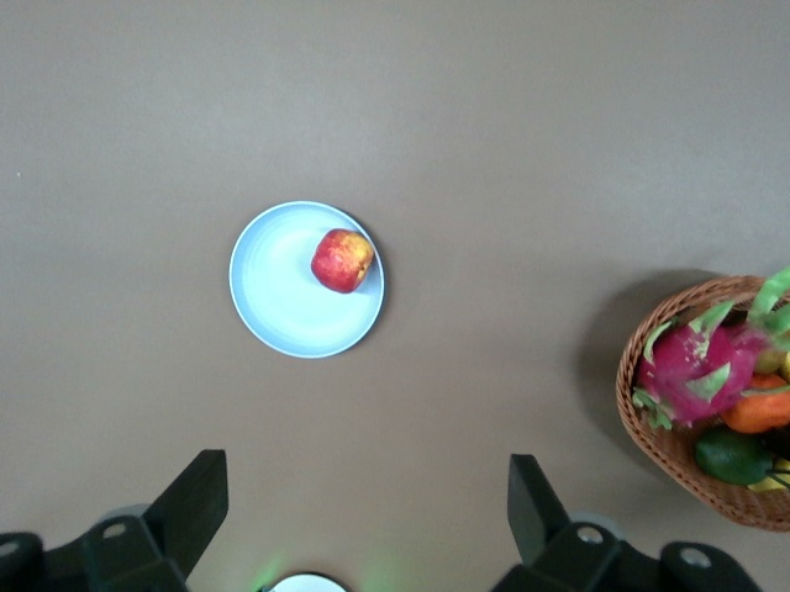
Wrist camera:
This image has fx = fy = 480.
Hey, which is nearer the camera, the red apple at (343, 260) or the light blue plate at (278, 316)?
the red apple
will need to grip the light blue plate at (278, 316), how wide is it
7.8 in
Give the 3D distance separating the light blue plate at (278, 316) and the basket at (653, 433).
19.0 in
